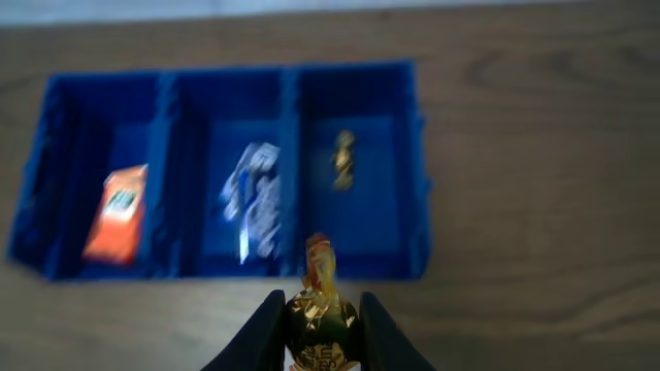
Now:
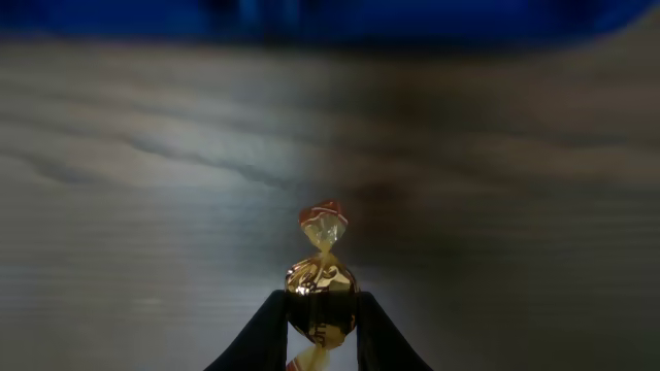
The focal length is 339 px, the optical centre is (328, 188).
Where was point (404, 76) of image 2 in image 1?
[355, 288]
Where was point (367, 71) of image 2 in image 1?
[337, 286]
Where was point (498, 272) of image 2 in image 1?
out of view
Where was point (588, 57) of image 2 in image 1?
[437, 275]
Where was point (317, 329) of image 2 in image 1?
moved
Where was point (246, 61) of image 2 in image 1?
[282, 284]
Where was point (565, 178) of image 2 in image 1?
[439, 335]
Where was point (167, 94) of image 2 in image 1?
[244, 300]
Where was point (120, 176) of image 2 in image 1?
[217, 343]
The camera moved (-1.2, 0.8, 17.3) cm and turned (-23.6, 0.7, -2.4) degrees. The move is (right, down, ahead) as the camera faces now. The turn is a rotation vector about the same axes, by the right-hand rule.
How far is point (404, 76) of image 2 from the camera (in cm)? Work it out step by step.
In image 1: (355, 288)
Lens distortion: small
With the camera's turn undone = (355, 288) rotated by (23.6, -0.7, 2.4) degrees = (349, 146)
Shift in y = 146 - 76 = 70 px
Pixels from centre = 146 - 188 = -42 px
Depth = (focal length · move down - pixels from centre · move ahead) / shift = (339 · 0.8 - (-42) · 17.3) / 70 = (271.2 - (-726.6)) / 70 = 997.8 / 70 = 14.3 cm
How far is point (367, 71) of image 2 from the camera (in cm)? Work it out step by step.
In image 1: (337, 286)
Lens distortion: small
With the camera's turn undone = (337, 286) rotated by (23.6, -0.7, 2.4) degrees = (332, 144)
Shift in y = 144 - 71 = 73 px
Pixels from centre = 144 - 188 = -44 px
Depth = (focal length · move down - pixels from centre · move ahead) / shift = (339 · 0.8 - (-44) · 17.3) / 73 = (271.2 - (-761.2)) / 73 = 1032.4 / 73 = 14.1 cm
